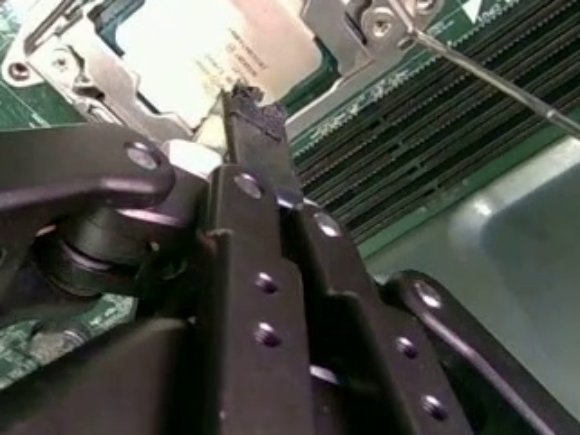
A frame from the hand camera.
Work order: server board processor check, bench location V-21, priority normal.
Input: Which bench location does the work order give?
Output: Bench location V-21
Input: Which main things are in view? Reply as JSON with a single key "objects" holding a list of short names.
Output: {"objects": ["black gripper", "green circuit board", "processor with metal lid", "metal socket frame", "thin metal lever", "black slots", "grey metal surface"]}
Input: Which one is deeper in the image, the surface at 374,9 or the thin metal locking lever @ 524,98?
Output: The surface at 374,9.
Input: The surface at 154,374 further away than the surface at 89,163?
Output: No.
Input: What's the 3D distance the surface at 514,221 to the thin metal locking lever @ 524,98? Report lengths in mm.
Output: 73 millimetres.
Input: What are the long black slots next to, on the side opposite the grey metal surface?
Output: The long black slots are next to the processor socket.
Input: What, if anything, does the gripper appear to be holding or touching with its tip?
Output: The gripper's dark, worn tip appears to be at a small pale piece at the edge of the processor socket.
